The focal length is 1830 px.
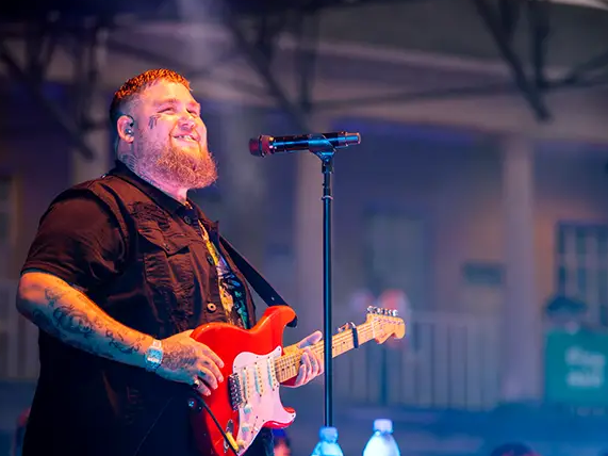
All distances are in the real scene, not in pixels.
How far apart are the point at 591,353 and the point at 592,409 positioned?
0.95 meters

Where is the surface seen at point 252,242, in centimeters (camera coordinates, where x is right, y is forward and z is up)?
(-74, 2644, -21)

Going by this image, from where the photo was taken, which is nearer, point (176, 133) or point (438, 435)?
point (176, 133)

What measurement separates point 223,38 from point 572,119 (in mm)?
6617

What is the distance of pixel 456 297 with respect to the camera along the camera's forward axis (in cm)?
3194

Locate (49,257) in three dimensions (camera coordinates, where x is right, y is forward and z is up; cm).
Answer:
(-86, 619, -10)

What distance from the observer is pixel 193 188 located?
7181mm

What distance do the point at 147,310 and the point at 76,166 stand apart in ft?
58.0

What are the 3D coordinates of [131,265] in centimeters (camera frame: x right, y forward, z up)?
(-62, 657, -14)

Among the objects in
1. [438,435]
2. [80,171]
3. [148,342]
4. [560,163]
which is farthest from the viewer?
[560,163]

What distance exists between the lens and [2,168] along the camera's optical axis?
92.5 ft

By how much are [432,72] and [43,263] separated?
72.9 ft

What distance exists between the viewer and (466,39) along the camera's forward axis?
2856 cm

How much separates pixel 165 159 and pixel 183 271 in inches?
19.8

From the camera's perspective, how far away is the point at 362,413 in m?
21.9

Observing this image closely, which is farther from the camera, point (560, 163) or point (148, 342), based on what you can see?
point (560, 163)

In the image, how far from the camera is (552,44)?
2932 centimetres

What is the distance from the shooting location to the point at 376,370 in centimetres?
2650

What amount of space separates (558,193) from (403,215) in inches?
121

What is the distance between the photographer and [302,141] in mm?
7525

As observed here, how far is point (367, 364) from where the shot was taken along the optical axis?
2650cm

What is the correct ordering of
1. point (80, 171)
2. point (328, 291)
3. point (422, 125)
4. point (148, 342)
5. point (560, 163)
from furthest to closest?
point (560, 163) → point (422, 125) → point (80, 171) → point (328, 291) → point (148, 342)

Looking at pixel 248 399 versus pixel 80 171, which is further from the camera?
pixel 80 171
